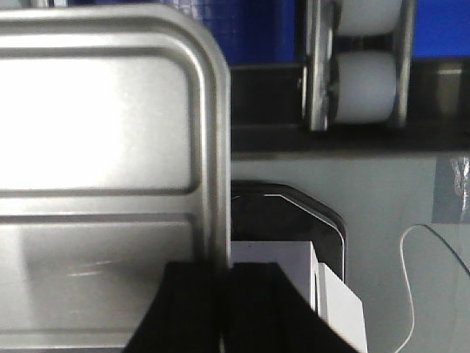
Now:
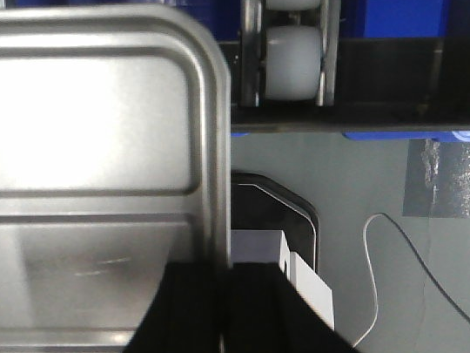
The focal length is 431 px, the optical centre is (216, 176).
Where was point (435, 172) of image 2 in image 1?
[465, 178]
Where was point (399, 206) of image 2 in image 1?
[428, 213]
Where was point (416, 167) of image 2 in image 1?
[445, 174]
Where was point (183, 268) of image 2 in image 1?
on the gripper
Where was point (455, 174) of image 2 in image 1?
out of view
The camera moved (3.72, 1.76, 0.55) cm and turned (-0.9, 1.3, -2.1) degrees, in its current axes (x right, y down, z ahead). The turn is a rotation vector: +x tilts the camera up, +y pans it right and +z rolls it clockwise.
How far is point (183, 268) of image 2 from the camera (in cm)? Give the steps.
In image 1: it moves with the camera, so can't triangulate
Depth ~ 10.9 cm
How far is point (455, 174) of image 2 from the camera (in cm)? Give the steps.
In image 1: out of view, so can't triangulate
Depth ~ 92.0 cm
